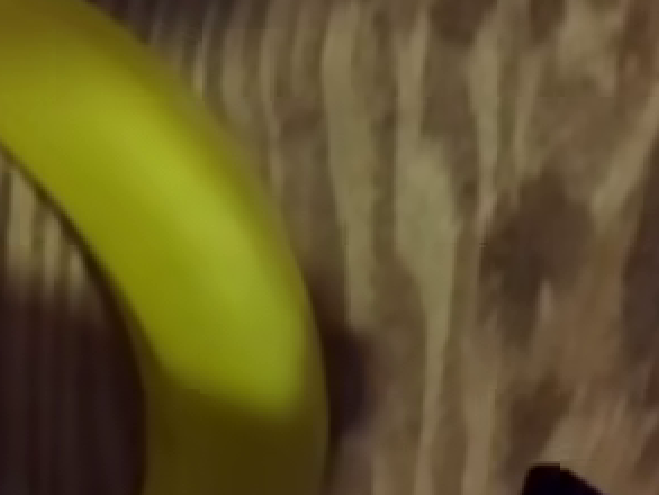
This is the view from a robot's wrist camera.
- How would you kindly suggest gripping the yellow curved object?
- Gently, across its narrower width
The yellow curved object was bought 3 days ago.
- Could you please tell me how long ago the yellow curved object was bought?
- 3 days ago
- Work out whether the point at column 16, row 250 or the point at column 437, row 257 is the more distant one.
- the point at column 437, row 257
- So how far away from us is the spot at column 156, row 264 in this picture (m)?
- 0.171 m, roughly.
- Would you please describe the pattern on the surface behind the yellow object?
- Uneven light and dark brown streaks
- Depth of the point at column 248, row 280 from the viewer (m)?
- Maybe 0.175 m.
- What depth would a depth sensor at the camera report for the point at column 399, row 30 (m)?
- 0.194 m, roughly.
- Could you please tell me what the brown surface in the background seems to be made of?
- Wood, or a wood-look material
